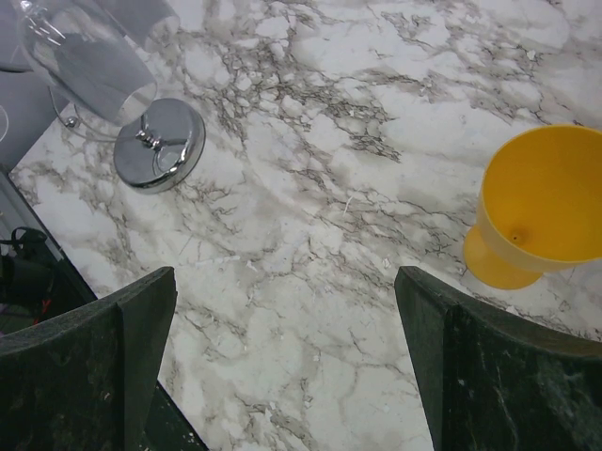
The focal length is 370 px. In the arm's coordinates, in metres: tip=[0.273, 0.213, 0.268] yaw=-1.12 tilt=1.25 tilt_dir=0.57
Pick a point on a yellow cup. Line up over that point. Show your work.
Yellow cup: pixel (521, 185)
Where the gripper would land: (372, 325)
Gap right in the image: about 0.124 m
Gap up in the image: about 0.075 m
Image right, in the arm's axes = (cos(yaw), sin(yaw)) = (cos(-1.12), sin(-1.12)) = (0.436, -0.900)
Image up, in the arm's axes = (-sin(yaw), cos(yaw)) = (0.900, 0.436)
Move = gap right * image right + gap up * image up = 0.124 * (0.436, -0.900) + 0.075 * (0.900, 0.436) = (0.122, -0.079) m
Target = tip + move = (0.273, 0.213) + (0.122, -0.079) = (0.395, 0.134) m
Distance to move = sqrt(0.122^2 + (-0.079)^2) = 0.145 m
Lined up before the move (within 0.02 m)? 0.145 >= 0.02, so no
